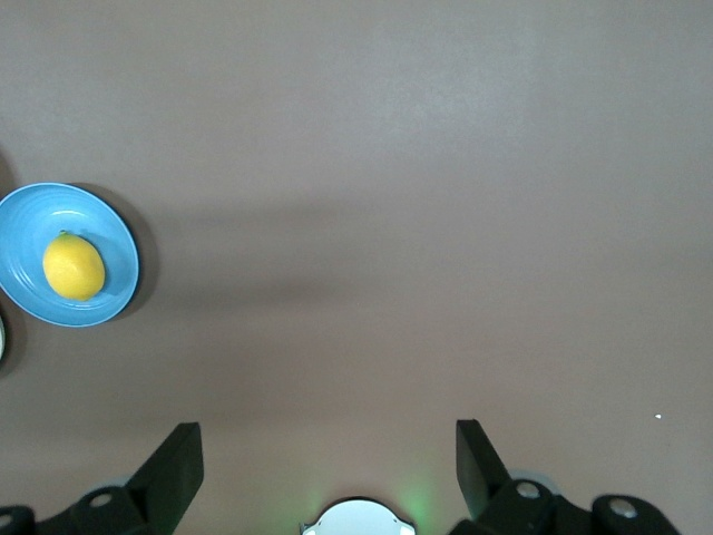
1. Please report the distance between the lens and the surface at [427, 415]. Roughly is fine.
662mm
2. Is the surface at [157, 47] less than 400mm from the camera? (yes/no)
no
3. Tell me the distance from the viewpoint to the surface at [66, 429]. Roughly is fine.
671mm
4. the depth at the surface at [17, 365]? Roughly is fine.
640mm
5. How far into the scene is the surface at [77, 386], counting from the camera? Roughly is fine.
650mm
